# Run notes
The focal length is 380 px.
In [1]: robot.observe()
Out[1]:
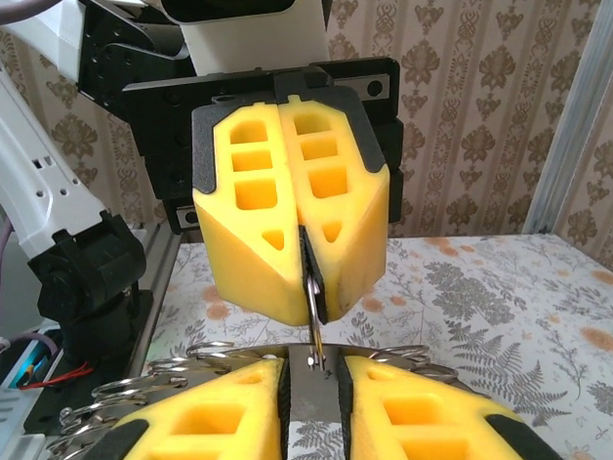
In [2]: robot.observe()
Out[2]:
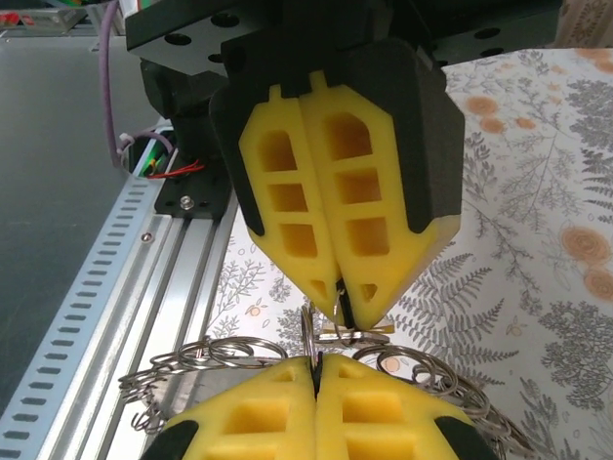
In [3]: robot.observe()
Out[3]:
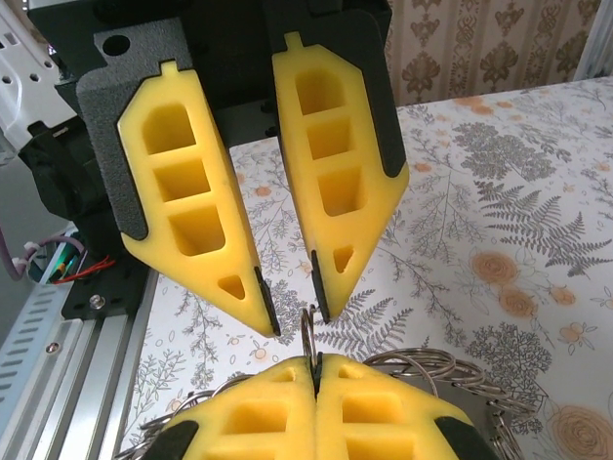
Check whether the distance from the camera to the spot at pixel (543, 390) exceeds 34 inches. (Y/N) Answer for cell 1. N
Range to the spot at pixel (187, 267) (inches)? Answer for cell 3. 3.3
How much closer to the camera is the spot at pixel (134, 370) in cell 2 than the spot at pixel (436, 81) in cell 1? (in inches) 14.5
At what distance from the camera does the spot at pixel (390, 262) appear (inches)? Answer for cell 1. 24.2
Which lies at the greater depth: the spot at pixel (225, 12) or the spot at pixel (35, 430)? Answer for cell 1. spot at pixel (35, 430)
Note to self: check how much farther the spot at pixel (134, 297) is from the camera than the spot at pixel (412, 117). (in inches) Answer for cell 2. 10.0
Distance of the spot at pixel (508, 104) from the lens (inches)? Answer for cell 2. 18.3
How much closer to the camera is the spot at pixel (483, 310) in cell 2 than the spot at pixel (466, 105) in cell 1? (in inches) 15.1
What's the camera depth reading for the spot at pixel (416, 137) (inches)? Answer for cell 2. 2.9
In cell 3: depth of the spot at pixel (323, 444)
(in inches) 2.2
